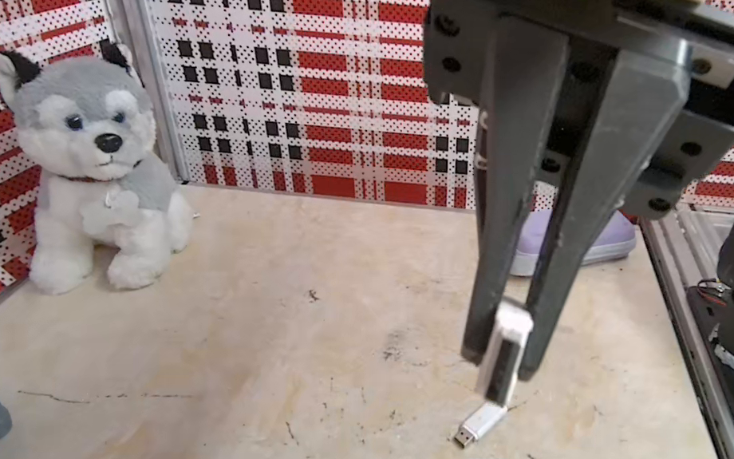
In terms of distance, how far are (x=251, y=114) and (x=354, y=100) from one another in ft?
0.529

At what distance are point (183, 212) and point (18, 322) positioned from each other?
0.185m

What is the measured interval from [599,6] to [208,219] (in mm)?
677

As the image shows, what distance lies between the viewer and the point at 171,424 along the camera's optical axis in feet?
1.619

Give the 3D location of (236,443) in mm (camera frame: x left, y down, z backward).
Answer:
(100, 164, -471)

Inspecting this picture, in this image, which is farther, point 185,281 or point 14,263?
point 14,263

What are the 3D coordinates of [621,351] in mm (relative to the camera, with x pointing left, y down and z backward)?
(-262, 118, -511)

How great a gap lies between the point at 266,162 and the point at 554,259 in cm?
79.2

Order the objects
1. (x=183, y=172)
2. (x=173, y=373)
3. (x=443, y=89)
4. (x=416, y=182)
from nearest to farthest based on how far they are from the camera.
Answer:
(x=443, y=89)
(x=173, y=373)
(x=416, y=182)
(x=183, y=172)

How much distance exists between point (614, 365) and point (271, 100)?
1.939 ft

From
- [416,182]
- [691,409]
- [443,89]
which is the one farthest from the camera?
[416,182]

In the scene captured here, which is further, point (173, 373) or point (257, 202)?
point (257, 202)

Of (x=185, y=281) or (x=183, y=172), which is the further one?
(x=183, y=172)

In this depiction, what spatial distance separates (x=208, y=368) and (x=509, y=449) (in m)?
0.285

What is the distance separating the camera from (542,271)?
5.20 inches

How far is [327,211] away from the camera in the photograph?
2.510 ft

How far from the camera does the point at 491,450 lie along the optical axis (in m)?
0.438

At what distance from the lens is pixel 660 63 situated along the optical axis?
125 millimetres

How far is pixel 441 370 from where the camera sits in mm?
514

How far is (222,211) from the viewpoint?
77.3 cm

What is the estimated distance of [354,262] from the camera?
2.183 feet

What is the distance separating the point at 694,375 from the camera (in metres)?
0.487

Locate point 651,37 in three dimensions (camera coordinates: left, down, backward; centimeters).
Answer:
(-7.5, -4.7, -13.0)
